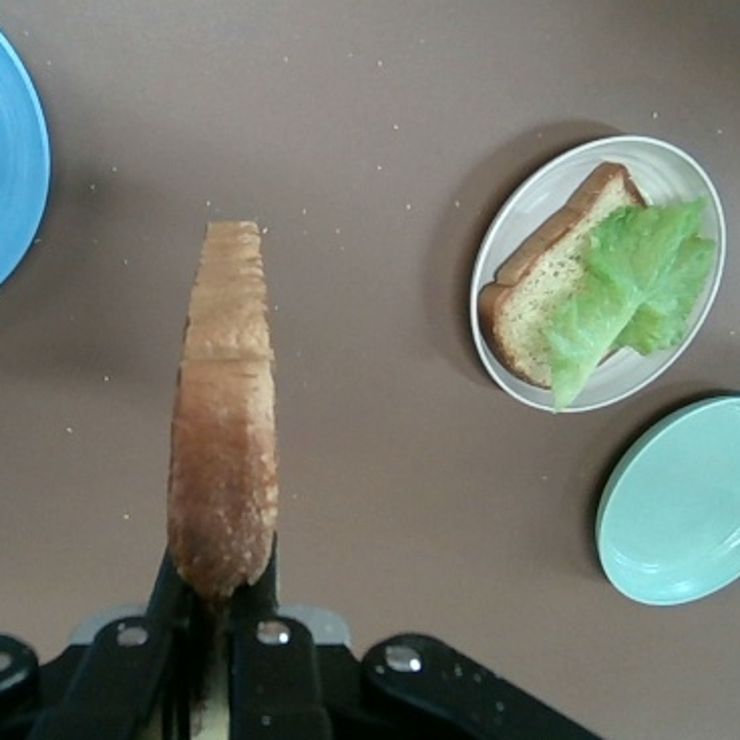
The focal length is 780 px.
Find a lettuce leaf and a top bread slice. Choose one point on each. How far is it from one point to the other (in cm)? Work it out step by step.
Lettuce leaf: pixel (650, 260), depth ≈ 50.0 cm
Top bread slice: pixel (537, 278), depth ≈ 50.6 cm
Offset across the image ≈ 7.2 cm
Depth offset = 50.6 − 50.0 = 0.6 cm
Distance = √(offset across the image² + depth offset²) = √(7.2² + 0.6²) = 7.2 cm
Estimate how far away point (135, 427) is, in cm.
49.6
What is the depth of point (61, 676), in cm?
11.3
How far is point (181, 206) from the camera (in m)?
0.455
